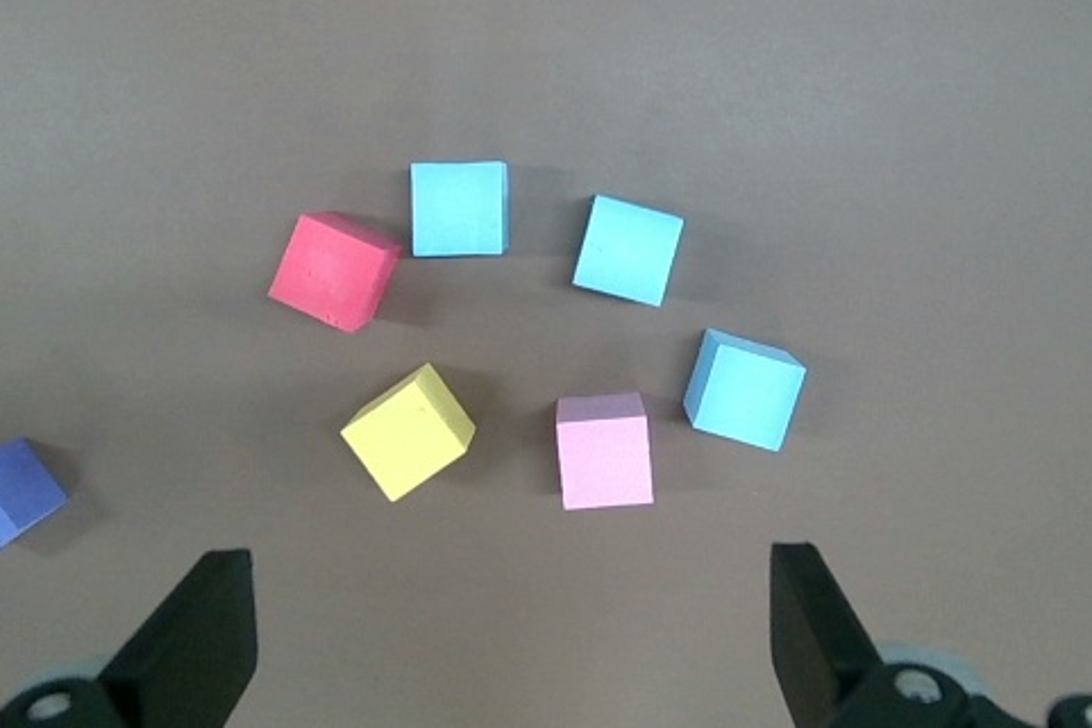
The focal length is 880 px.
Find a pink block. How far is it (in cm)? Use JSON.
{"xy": [334, 271], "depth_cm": 58.0}
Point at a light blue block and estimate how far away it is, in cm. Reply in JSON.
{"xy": [627, 250], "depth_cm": 57.5}
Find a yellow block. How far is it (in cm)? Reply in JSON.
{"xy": [412, 429], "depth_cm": 58.3}
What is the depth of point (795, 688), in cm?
13.1
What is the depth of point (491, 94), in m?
0.626
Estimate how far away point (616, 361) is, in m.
0.640
